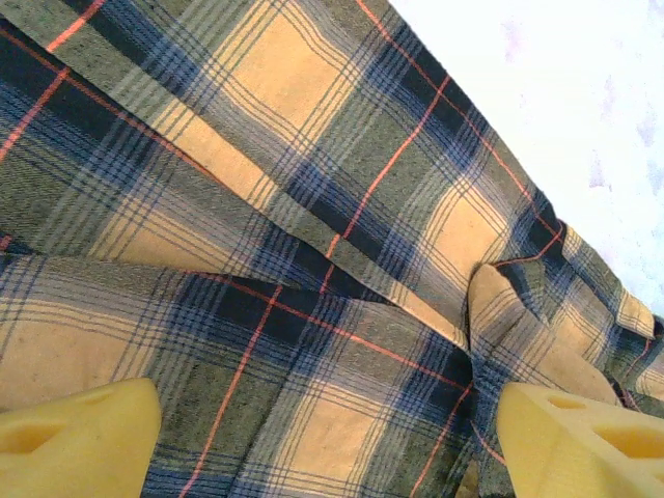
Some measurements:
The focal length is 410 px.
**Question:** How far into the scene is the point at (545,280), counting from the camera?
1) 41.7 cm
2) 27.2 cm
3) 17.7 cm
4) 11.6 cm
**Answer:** 2

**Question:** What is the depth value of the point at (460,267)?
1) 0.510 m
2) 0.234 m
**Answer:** 2

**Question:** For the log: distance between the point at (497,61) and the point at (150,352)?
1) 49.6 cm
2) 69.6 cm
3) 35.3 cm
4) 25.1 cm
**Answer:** 4

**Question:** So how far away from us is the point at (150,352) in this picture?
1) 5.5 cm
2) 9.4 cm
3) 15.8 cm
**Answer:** 3

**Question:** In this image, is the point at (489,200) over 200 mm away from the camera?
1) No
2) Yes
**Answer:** 2

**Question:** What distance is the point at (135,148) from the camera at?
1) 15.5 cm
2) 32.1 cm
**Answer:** 1

